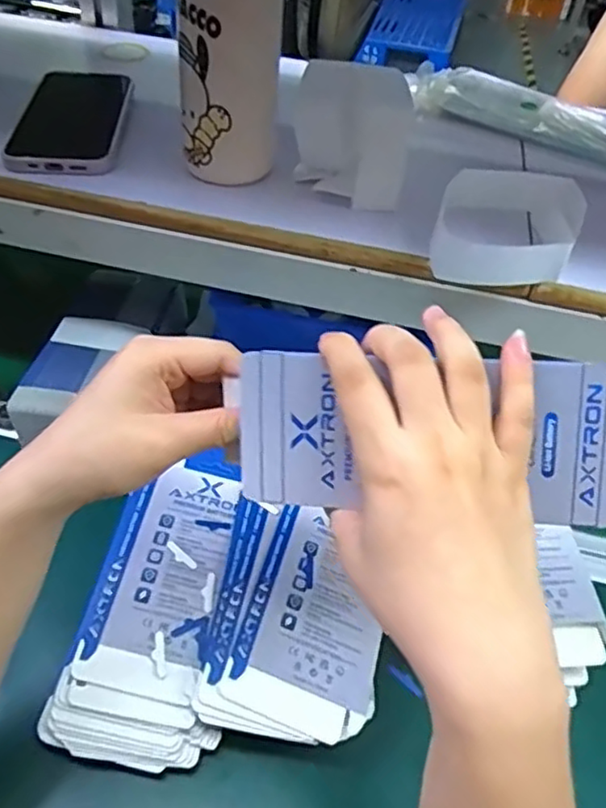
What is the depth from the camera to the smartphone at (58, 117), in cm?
49.8
